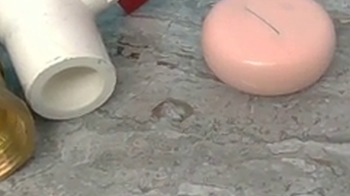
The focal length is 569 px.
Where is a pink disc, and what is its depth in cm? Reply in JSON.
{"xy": [269, 40], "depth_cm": 20.1}
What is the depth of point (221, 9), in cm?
20.9
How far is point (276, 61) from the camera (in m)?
0.20
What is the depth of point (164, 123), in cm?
20.2
